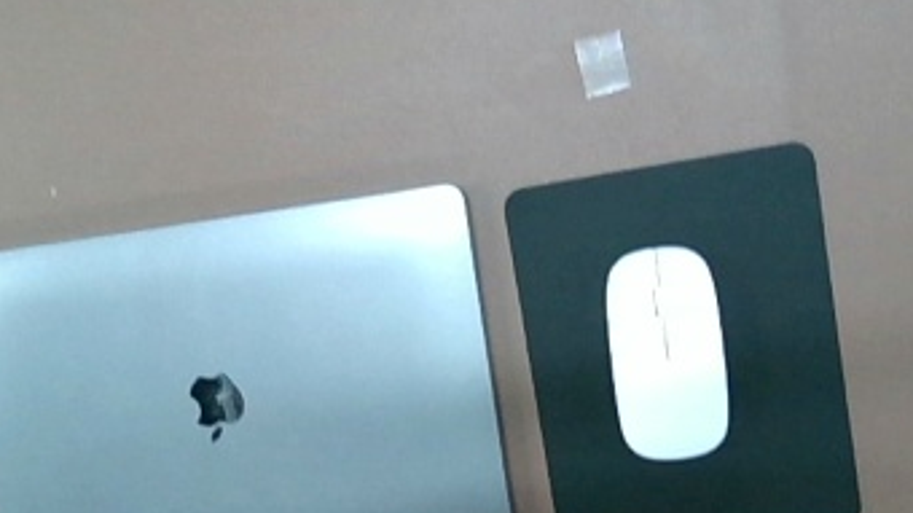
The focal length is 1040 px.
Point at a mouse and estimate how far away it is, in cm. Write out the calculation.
Pixel: (672, 353)
Edge pixels: (656, 249), (678, 460)
Apparent size = √((678 − 656)² + (460 − 249)²) = 212 px
True size ≈ 11.6 cm
Depth = focal length × true size / apparent size = 1040 × 11.6 / 212 = 56.9 cm
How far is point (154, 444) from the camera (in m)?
0.591
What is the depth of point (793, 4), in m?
0.531
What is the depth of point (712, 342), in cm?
55.7
